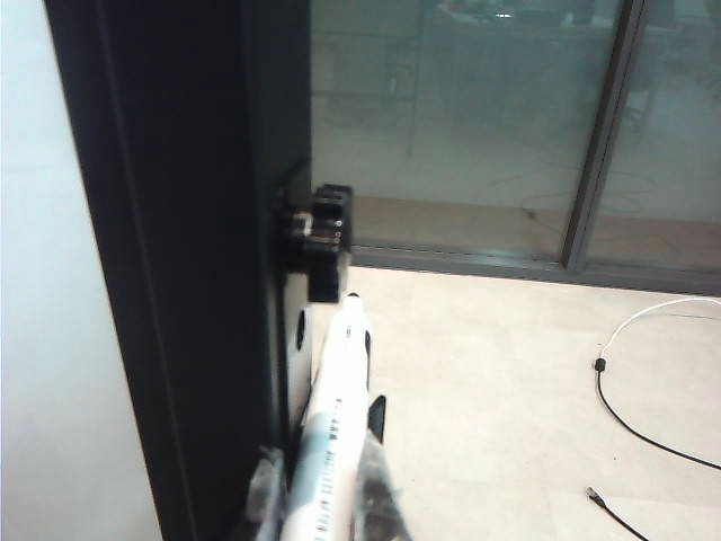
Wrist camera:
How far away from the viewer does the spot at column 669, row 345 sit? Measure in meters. roughly 1.635m
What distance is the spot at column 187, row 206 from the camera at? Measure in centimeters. roughly 7.7cm
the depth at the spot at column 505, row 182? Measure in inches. roughly 68.8in
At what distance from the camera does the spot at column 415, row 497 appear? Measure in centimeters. roughly 108.9cm
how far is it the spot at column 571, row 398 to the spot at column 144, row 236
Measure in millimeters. roughly 1470mm
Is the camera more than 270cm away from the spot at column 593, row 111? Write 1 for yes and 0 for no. 0
